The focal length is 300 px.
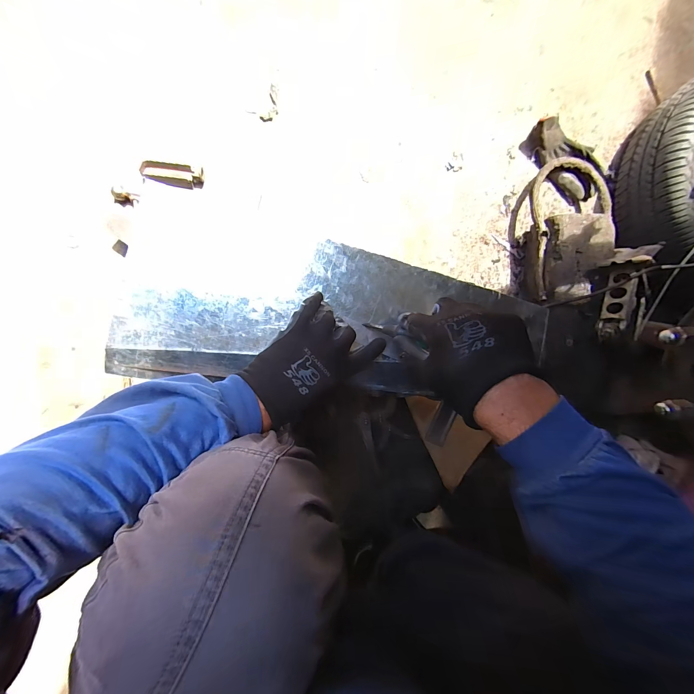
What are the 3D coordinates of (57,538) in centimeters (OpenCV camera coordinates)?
(-18.3, 12.1, 19.2)

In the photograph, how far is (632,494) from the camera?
0.207 meters

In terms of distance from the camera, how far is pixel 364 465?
0.656 m

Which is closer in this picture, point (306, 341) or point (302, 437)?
point (306, 341)

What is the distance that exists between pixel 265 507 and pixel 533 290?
692mm

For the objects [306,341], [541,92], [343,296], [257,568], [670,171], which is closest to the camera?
[257,568]

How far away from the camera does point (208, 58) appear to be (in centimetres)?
59.7

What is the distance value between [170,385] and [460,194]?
2.227 ft

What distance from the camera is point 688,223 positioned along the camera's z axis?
58.4 cm

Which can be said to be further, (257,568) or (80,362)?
(80,362)

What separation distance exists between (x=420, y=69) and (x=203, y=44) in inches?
17.44

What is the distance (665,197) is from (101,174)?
1088 mm

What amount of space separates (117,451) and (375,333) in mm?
297

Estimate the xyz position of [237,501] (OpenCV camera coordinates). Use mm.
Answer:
(-62, 88, 172)

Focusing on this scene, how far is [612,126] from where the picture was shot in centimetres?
69.7

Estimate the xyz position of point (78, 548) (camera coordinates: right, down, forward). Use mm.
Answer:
(-177, 133, 201)

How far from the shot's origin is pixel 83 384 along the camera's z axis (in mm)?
596

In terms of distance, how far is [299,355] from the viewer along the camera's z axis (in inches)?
13.34

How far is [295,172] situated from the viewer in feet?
2.082

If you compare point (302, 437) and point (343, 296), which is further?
point (302, 437)

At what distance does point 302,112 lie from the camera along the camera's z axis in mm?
620

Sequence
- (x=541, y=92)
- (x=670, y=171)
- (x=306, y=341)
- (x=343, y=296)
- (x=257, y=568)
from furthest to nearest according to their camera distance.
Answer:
(x=541, y=92) > (x=670, y=171) > (x=343, y=296) > (x=306, y=341) > (x=257, y=568)

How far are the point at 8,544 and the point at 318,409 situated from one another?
1.656 feet
